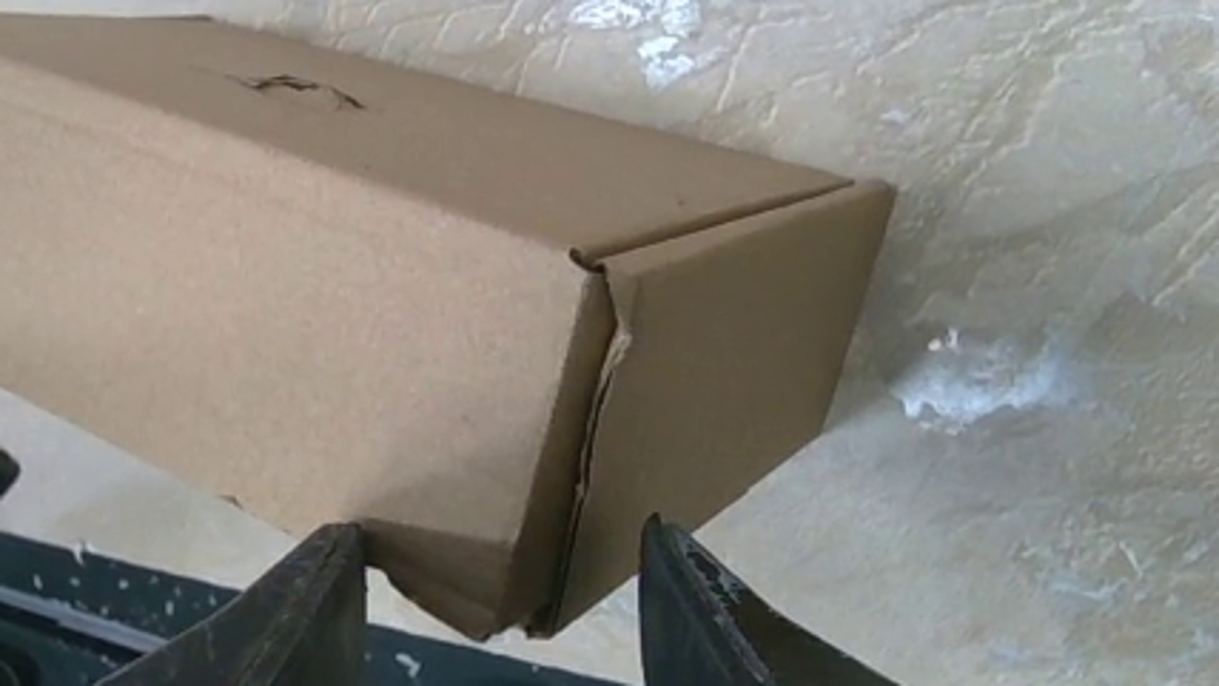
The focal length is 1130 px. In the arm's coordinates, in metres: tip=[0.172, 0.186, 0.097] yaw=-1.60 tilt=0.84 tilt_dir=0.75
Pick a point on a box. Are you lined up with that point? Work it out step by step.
Box: at (462, 320)
Spot straight below the gripper: (502, 544)
Error right in the image: about -0.002 m
Error up in the image: about 0.032 m
Image right, in the arm's axes = (cos(yaw), sin(yaw)) = (cos(-1.60), sin(-1.60)) = (-0.029, -1.000)
Image up, in the arm's axes = (-sin(yaw), cos(yaw)) = (1.000, -0.029)
Move = error right * image right + error up * image up = -0.002 * (-0.029, -1.000) + 0.032 * (1.000, -0.029) = (0.032, 0.001) m
Target = tip + move = (0.172, 0.186) + (0.032, 0.001) = (0.204, 0.187) m
Distance to move = sqrt(0.032^2 + 0.001^2) = 0.032 m
Lined up (within 0.02 m)? 0.032 >= 0.02, so no
